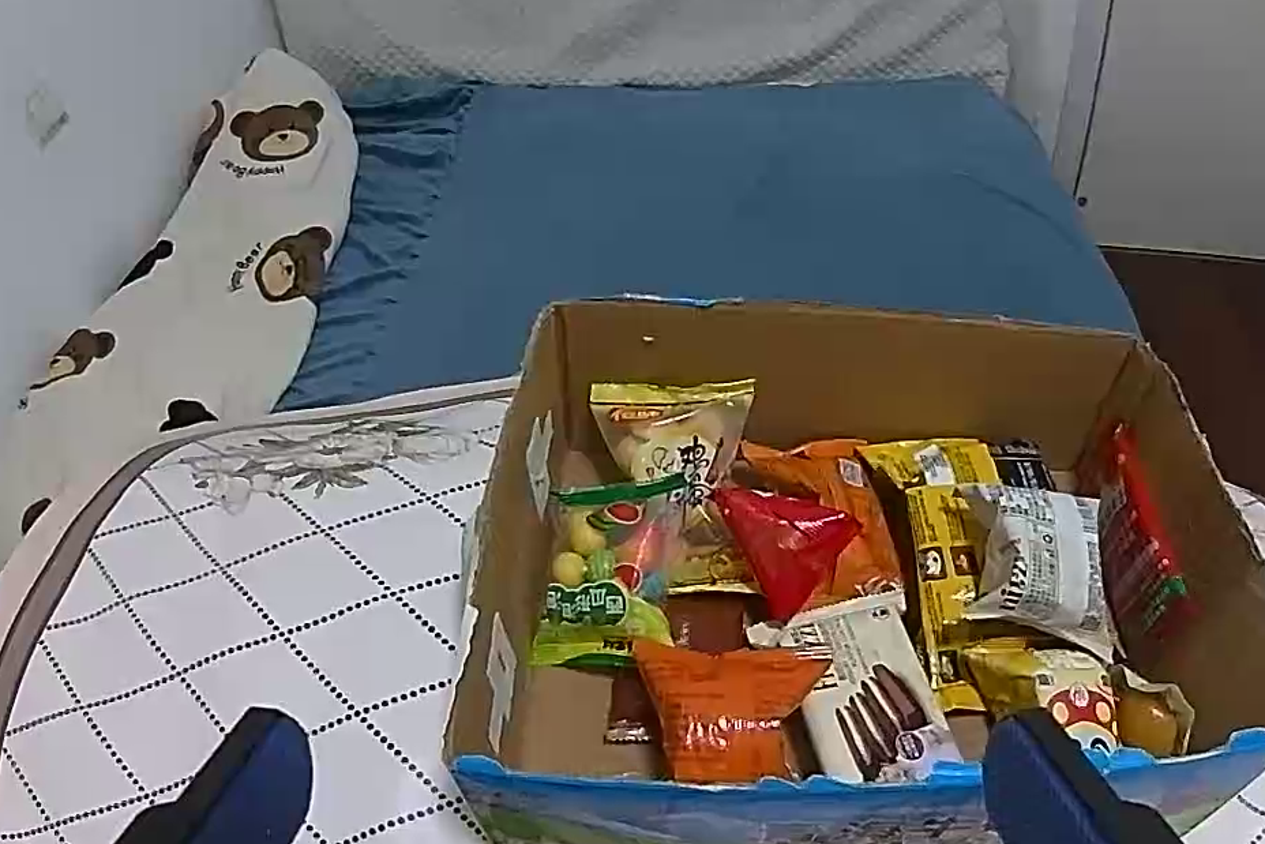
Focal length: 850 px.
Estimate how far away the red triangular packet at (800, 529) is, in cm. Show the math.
Physical size ~ 4.9 cm
Edges: (744, 558), (841, 510)
Size in the image = sqrt((841 - 744)**2 + (558 - 510)**2) = 108 px
Distance from the camera = focal length * physical size / size in the image = 850 * 4.9 / 108 = 38.6 cm
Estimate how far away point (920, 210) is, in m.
1.138
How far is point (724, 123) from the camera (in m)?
1.335
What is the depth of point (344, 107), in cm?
145.0
